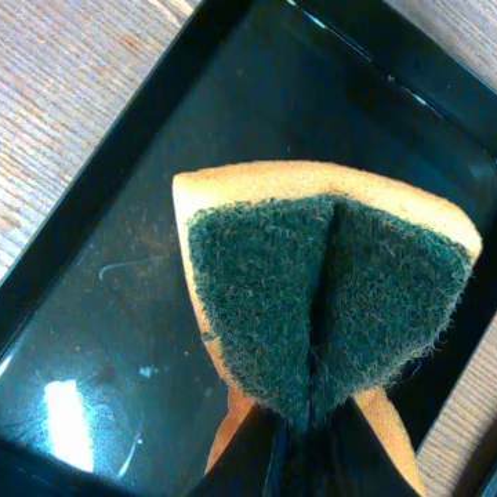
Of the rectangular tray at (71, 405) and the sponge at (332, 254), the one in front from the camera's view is the sponge.
